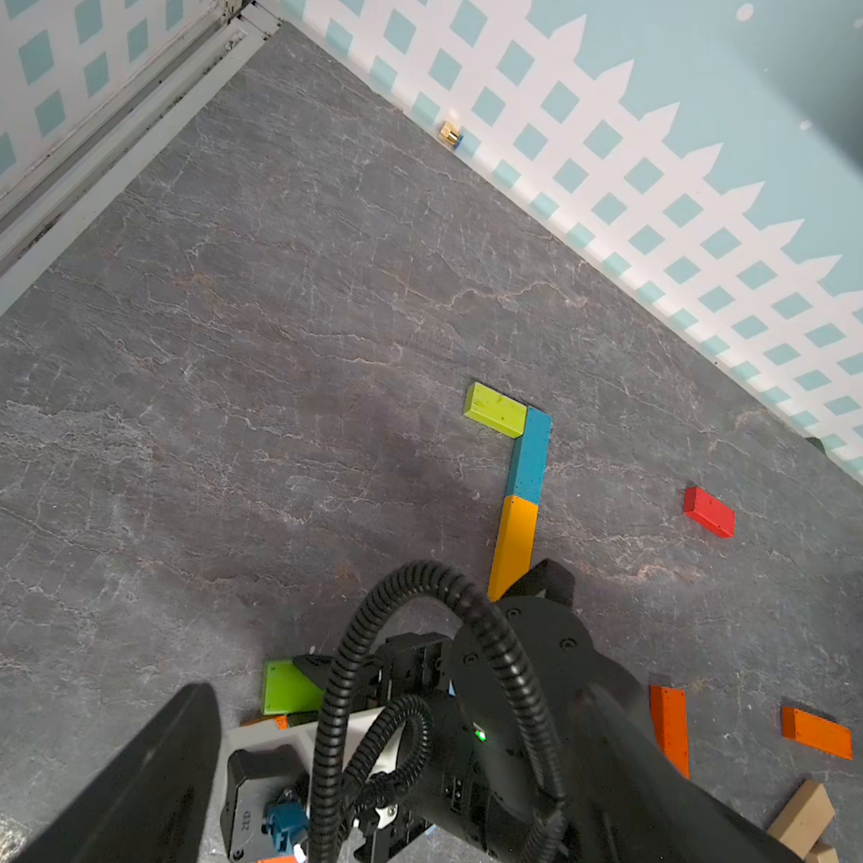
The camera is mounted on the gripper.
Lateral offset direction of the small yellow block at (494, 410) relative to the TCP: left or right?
right

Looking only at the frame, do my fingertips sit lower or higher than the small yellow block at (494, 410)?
lower

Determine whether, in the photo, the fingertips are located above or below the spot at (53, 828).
above

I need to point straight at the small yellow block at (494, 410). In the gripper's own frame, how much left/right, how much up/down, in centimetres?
right 10.1 centimetres, down 10.8 centimetres

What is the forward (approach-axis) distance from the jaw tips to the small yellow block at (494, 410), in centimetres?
about 37.0 centimetres

